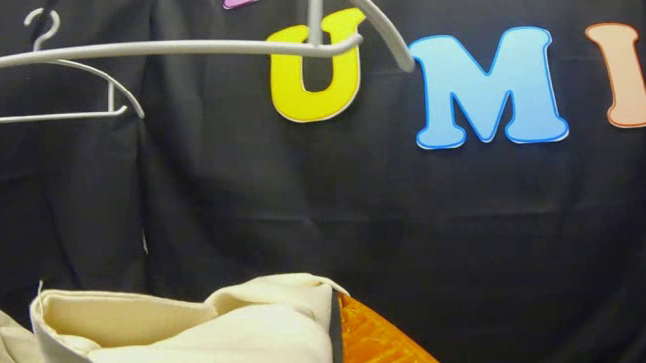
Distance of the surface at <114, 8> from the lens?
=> 31 in.
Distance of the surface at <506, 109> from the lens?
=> 22 in.
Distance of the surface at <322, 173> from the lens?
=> 29 in.
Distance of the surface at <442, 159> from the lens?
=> 25 in.
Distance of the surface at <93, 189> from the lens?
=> 31 in.
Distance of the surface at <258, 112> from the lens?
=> 32 in.
